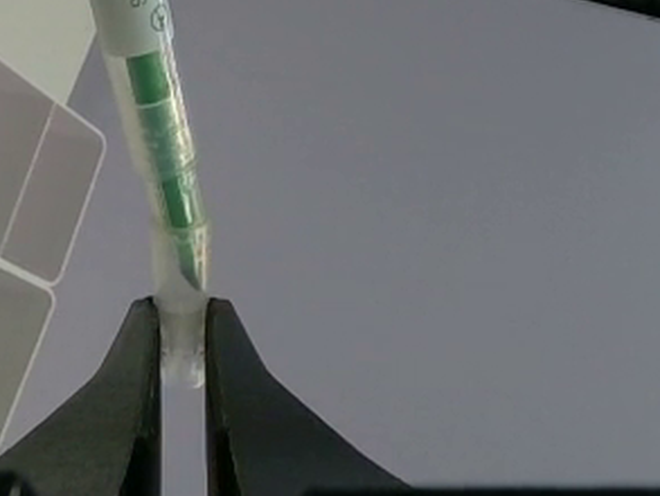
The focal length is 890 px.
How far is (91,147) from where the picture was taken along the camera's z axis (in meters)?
0.514

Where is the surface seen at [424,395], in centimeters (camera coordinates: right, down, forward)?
(7.6, 12.2, 77.2)

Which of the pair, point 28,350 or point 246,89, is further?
point 246,89

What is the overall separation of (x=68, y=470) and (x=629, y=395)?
0.758m

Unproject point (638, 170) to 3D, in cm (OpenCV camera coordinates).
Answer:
(27.4, -7.2, 84.3)

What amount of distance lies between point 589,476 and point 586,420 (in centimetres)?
4.4

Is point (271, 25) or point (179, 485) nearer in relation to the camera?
point (179, 485)

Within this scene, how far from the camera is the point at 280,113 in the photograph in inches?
33.39

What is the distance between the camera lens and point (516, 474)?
0.756m

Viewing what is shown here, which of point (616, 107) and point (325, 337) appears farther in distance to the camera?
point (616, 107)

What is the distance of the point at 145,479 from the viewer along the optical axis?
7.6 centimetres

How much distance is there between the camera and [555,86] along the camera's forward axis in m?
0.868

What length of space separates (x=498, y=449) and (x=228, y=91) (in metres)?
0.403

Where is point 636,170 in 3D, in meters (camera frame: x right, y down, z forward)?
(0.272, -0.072, 0.843)

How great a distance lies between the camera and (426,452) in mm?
757

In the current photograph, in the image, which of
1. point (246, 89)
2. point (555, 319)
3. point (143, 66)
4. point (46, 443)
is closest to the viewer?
point (46, 443)

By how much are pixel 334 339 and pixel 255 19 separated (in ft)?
1.091

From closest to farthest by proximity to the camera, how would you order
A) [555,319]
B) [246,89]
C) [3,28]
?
[3,28]
[555,319]
[246,89]

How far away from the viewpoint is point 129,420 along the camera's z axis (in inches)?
3.56

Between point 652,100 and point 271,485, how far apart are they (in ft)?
2.828

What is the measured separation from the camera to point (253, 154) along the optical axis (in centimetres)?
83.4

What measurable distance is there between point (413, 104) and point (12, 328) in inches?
19.21

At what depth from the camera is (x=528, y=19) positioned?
0.891 meters
